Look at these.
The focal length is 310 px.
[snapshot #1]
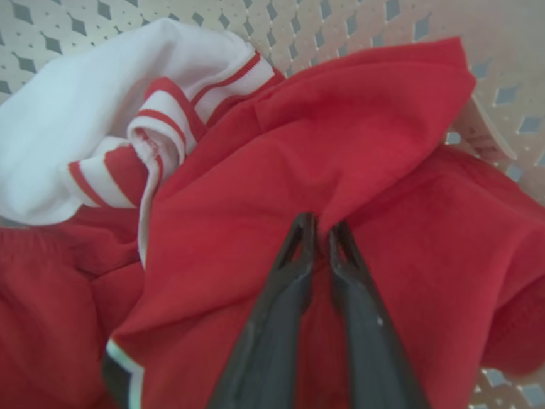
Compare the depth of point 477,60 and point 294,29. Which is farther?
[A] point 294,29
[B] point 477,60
A
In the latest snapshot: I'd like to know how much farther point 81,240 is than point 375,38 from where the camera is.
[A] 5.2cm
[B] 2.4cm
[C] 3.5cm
C
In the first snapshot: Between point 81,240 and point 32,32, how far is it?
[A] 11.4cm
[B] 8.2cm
B
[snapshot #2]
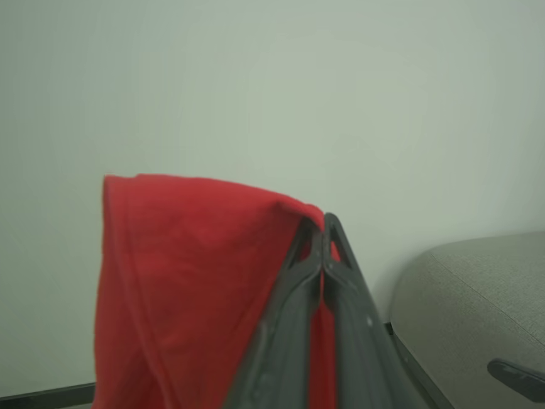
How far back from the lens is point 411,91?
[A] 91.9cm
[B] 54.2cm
B
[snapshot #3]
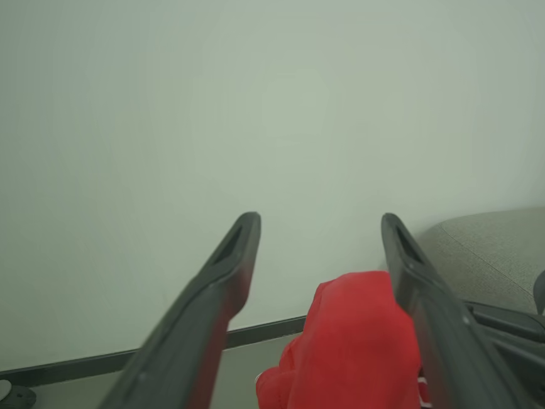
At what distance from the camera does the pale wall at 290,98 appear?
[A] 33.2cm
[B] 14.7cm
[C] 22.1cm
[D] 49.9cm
D
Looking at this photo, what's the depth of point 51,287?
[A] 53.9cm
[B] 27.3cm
A
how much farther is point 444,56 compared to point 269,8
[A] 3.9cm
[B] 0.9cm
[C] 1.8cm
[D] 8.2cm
D
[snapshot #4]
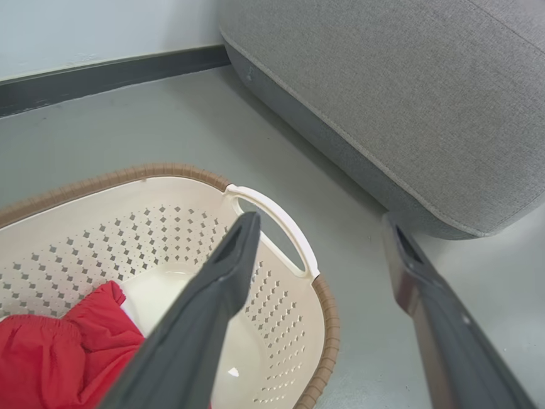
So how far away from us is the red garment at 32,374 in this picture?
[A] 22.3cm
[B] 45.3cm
A
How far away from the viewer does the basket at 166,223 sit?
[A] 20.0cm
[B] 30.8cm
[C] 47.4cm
B
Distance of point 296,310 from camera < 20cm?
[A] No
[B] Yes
A
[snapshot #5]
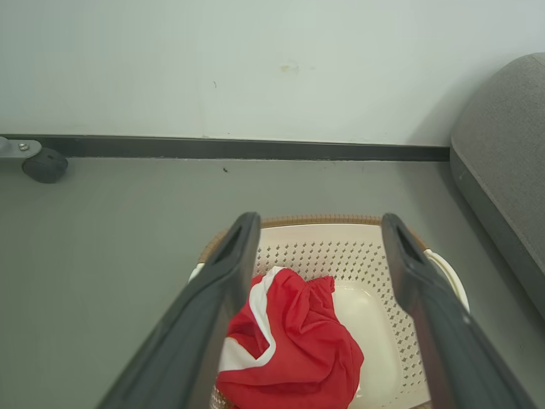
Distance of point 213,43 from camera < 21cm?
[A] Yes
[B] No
B
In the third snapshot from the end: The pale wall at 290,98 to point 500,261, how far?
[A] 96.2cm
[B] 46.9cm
B
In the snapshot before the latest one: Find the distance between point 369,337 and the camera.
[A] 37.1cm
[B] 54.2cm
A
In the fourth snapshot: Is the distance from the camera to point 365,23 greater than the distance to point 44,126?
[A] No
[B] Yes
A
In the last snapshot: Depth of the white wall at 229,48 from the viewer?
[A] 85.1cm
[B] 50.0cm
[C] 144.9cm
B
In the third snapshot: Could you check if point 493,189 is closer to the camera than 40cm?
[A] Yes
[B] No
B
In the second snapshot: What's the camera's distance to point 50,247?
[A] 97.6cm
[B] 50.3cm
B
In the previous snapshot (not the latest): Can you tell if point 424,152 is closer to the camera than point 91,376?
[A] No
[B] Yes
A
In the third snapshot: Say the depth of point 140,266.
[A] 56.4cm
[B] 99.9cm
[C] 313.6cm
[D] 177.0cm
A
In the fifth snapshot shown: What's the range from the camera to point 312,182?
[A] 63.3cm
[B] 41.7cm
A
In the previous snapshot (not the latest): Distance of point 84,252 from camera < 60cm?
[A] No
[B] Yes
B
